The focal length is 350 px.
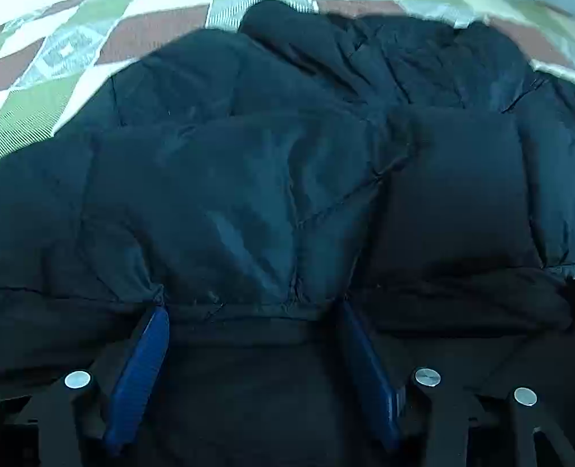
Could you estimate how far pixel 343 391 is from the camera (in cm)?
10.6

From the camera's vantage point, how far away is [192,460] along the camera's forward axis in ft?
0.30

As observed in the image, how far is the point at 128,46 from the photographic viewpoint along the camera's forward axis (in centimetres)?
24.9

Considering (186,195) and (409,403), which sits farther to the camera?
(186,195)

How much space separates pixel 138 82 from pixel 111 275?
0.11 metres

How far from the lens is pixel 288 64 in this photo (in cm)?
18.3

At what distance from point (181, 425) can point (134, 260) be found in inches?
2.45

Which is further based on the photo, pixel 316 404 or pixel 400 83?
pixel 400 83

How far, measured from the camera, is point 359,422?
9.8 centimetres

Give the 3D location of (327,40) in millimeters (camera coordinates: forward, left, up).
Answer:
(195, -28, 120)

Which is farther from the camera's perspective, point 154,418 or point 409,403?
point 154,418

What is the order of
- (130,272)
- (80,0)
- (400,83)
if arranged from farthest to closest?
(80,0) → (400,83) → (130,272)

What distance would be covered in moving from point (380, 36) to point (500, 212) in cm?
15.0

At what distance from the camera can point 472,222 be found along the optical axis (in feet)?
0.46

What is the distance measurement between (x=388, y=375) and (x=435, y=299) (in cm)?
5.7

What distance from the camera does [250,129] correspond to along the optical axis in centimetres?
14.3

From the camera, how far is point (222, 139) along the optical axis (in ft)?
0.46

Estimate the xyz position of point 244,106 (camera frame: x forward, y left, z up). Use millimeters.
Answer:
(160, 20, 61)

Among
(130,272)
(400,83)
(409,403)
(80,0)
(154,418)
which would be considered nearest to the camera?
(409,403)

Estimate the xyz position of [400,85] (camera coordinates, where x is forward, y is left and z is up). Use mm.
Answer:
(187, -69, 86)

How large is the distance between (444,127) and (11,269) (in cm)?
20.9

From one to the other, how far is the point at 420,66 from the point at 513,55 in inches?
3.65

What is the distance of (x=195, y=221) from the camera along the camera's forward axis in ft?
0.42
